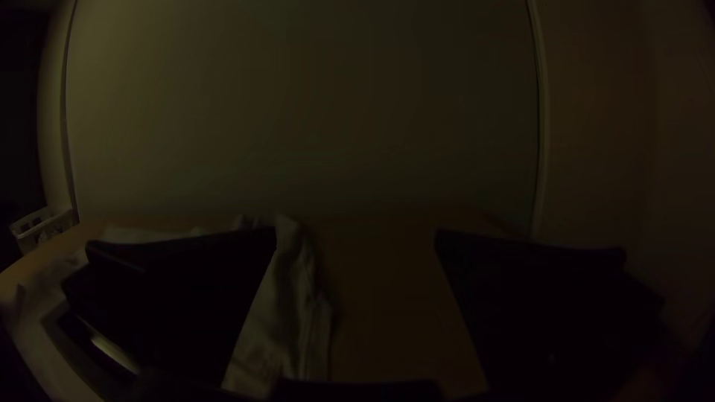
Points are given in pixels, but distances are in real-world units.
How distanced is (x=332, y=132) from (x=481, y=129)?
35.5 cm

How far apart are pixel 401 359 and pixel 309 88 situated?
1.694ft

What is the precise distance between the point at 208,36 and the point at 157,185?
0.441m

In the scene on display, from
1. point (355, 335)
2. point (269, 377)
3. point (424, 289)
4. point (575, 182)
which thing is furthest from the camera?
point (575, 182)

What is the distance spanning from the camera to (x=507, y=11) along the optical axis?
0.491 meters

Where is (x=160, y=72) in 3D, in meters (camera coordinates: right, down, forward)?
(-0.537, -0.268, 0.512)

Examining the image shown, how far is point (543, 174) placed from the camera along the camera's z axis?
592mm

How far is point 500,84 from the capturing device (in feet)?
1.766

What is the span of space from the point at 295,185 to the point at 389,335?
42.8 centimetres

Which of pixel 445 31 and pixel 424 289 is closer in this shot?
pixel 424 289

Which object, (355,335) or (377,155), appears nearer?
(355,335)

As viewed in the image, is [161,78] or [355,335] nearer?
[355,335]

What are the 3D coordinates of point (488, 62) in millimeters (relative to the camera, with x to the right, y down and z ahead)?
(321, -261, 525)

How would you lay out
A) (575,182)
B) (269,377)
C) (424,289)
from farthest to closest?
(575,182)
(424,289)
(269,377)

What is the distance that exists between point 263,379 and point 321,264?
20.9 centimetres

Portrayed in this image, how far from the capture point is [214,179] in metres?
0.579

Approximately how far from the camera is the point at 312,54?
516 millimetres

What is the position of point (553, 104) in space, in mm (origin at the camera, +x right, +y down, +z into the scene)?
(536, -178, 529)

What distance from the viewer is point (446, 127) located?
0.560m

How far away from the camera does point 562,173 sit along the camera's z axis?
1.756ft

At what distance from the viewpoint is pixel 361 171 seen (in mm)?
579

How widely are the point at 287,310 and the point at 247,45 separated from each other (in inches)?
21.46

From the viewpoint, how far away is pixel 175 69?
1.681 feet
